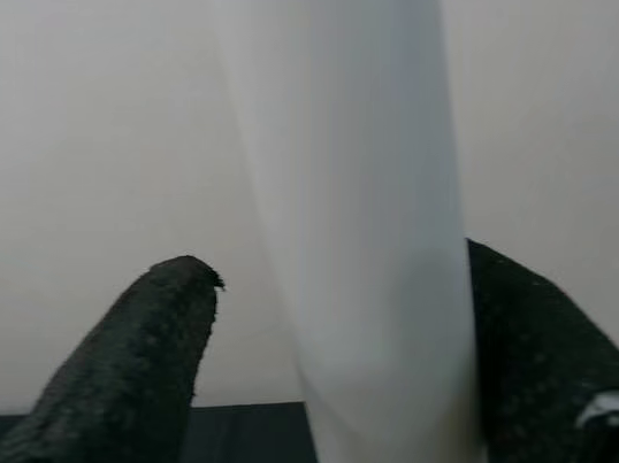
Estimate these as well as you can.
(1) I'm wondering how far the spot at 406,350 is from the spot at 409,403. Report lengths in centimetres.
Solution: 0.9
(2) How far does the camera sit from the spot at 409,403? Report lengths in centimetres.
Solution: 6.8
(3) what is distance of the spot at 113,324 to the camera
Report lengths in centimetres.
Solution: 6.8
